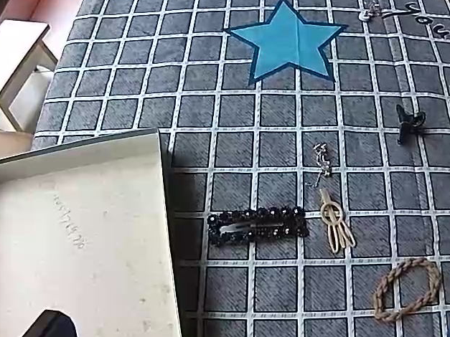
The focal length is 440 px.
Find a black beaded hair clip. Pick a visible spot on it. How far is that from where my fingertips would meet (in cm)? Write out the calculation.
Where the fingertips would meet: pixel (258, 303), depth ≈ 13.1 cm
Black beaded hair clip: pixel (257, 226), depth ≈ 36.8 cm
Ahead = object depth - fingertip depth = 36.8 - 13.1 = 23.7 cm
Right of the fingertips ≈ -0.2 cm
Down from the fingertips ≈ -0.3 cm
Total distance = √(ahead² + right² + down²) = √(23.7² + (-0.2)² + (-0.3)²) = 23.7 cm
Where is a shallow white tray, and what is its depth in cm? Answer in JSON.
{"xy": [82, 270], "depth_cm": 35.2}
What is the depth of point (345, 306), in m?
0.340
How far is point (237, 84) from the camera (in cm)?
44.0
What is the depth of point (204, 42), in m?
0.467
